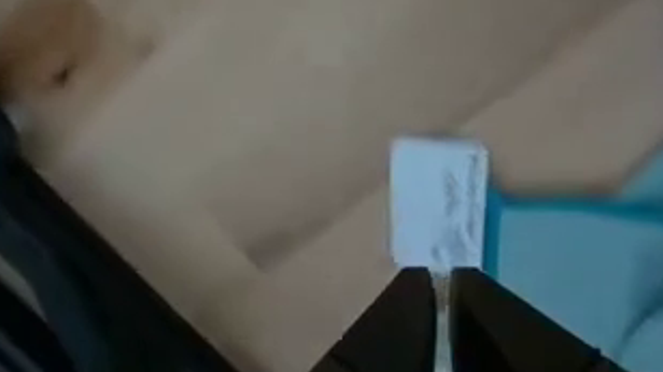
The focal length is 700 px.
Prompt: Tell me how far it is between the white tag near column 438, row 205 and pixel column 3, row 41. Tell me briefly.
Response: Best guess: 17.4cm.

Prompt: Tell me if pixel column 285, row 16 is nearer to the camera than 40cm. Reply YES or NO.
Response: YES

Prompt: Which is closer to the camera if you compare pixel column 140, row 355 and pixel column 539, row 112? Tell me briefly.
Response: Closer: pixel column 539, row 112

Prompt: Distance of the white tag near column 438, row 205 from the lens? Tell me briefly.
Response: About 25.9cm.

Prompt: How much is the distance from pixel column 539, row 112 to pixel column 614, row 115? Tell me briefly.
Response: Best guess: 2.6cm.

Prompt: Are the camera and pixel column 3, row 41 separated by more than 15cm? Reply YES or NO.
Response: YES

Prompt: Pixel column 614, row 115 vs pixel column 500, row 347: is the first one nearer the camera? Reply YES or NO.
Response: NO

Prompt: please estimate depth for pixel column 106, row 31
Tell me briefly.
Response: Approximately 26.0cm.

